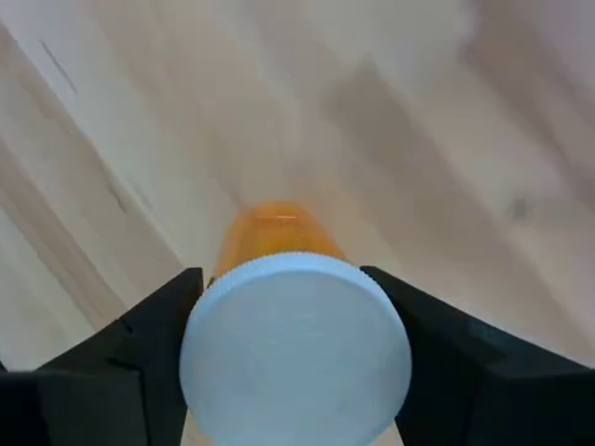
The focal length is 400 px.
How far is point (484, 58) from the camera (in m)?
0.17
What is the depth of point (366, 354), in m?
0.07
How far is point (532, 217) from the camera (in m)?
0.17
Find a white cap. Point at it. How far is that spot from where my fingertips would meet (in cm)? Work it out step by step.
Where the fingertips would meet: pixel (291, 288), depth: about 10.9 cm
White cap: pixel (295, 351), depth: about 7.3 cm
Ahead = object depth - fingertip depth = 7.3 - 10.9 = -3.6 cm
Right of the fingertips: about -0.3 cm
Down from the fingertips: about 0.5 cm
Distance = sqrt(ahead^2 + right^2 + down^2) = sqrt((-3.6)^2 + (-0.3)^2 + 0.5^2) = 3.6 cm
